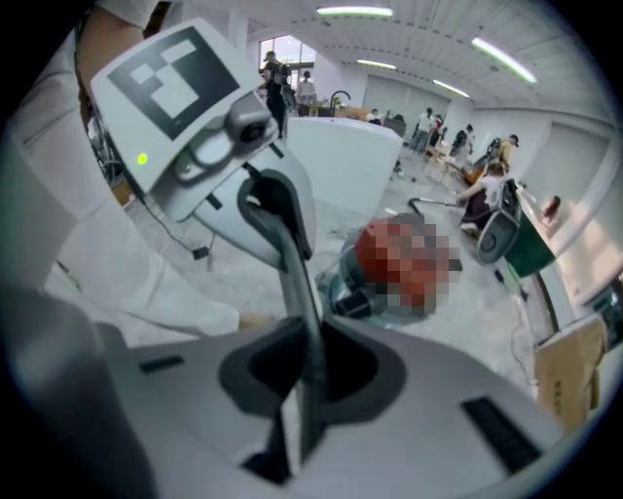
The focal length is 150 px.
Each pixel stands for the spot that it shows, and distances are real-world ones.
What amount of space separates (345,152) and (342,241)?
23.05 inches

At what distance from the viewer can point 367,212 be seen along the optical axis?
1.106 meters

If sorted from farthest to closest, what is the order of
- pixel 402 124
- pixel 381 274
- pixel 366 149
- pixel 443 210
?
pixel 402 124 > pixel 443 210 > pixel 366 149 > pixel 381 274

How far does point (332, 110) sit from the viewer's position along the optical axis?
126.0 centimetres

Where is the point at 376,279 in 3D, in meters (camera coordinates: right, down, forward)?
(0.123, 0.069, 0.277)

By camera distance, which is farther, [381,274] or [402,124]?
[402,124]

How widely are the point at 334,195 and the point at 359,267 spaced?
0.912 m

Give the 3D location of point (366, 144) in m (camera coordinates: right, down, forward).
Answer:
(0.317, -0.616, 0.776)

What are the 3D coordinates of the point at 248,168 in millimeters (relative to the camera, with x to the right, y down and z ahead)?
(-52, -60, 102)

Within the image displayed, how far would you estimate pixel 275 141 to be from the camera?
0.352 feet

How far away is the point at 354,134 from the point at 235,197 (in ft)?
3.158

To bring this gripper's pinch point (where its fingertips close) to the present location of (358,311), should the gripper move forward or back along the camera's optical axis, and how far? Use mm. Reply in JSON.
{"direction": "forward", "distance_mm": 118}

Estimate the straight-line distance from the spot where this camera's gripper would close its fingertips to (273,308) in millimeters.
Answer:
580

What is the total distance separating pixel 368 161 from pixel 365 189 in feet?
0.667

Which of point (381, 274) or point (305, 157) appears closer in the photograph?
point (381, 274)

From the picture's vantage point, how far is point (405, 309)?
262mm

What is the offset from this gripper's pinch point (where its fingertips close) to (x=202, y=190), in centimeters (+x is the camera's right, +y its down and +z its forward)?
(-7.0, -9.0, -2.4)

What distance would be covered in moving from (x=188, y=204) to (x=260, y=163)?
0.202ft

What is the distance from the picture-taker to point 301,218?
0.135 m

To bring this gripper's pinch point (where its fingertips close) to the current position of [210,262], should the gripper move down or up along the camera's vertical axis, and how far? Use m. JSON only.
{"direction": "down", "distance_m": 0.047}

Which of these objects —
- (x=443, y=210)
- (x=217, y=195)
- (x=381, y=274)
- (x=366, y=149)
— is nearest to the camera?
(x=217, y=195)

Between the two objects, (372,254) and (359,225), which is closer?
(372,254)

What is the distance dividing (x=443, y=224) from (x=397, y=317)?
4.807 ft

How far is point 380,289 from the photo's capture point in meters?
0.270

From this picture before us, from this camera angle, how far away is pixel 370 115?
451.5 centimetres

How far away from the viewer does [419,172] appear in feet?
7.364

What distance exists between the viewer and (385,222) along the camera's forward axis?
1.051 ft
